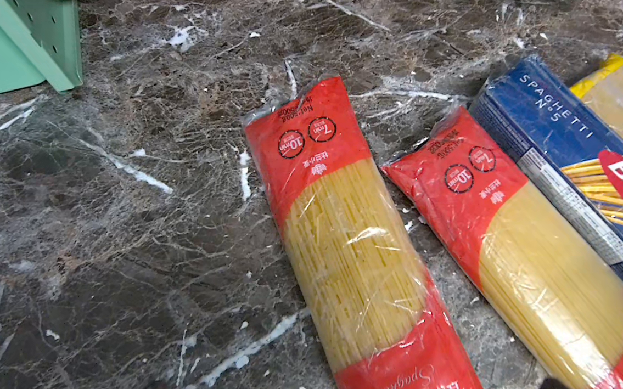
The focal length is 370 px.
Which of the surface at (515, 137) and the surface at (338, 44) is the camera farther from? The surface at (338, 44).
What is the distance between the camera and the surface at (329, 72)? About 13.1 in.
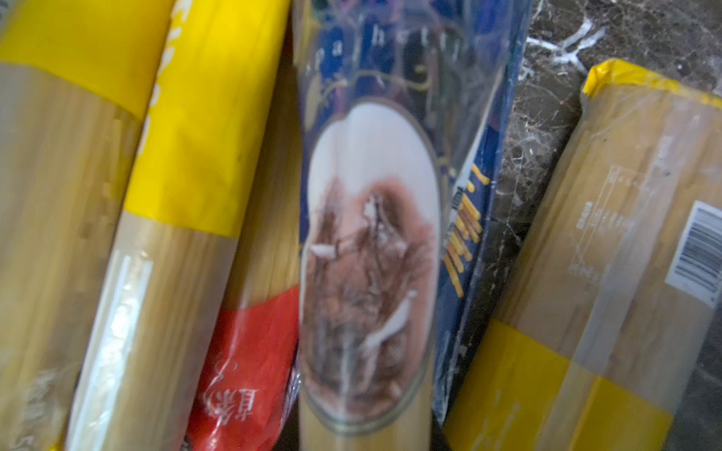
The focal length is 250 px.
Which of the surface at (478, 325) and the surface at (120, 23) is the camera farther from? The surface at (478, 325).
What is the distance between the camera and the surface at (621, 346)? About 4.3 in.
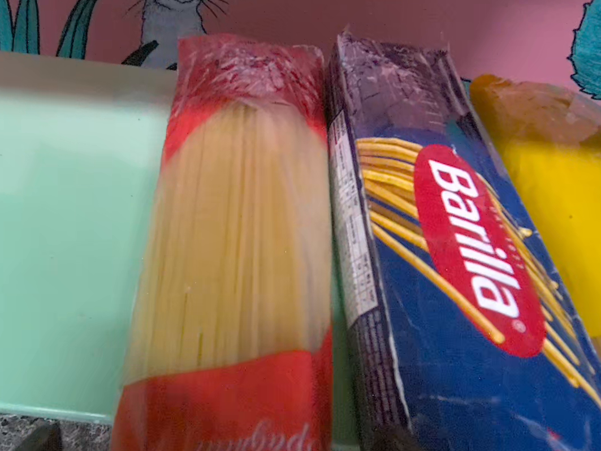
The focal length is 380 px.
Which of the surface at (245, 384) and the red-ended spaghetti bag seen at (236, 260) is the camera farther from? The red-ended spaghetti bag seen at (236, 260).
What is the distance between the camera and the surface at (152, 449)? About 3.5 in.
